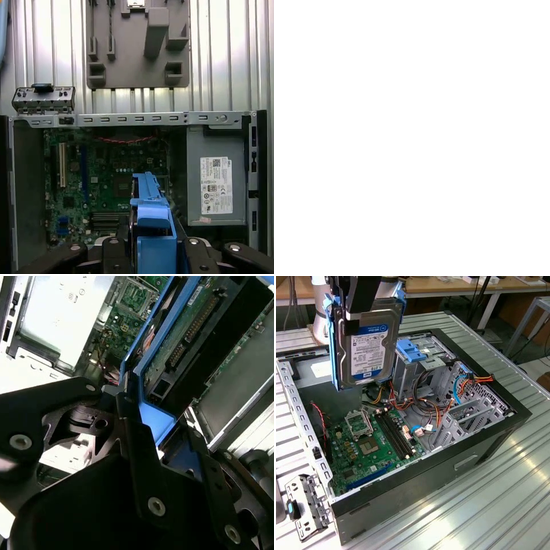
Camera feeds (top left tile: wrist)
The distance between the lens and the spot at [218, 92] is 46.1 cm.
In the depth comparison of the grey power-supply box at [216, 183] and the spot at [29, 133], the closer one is the grey power-supply box at [216, 183].
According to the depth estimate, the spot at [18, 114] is 33.7 cm from the camera.
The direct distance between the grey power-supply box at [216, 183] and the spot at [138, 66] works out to 27.5 cm.
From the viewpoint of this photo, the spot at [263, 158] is 29.3 cm away.
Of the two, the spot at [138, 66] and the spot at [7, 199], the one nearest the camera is the spot at [7, 199].
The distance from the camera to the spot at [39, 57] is 45.7 cm.
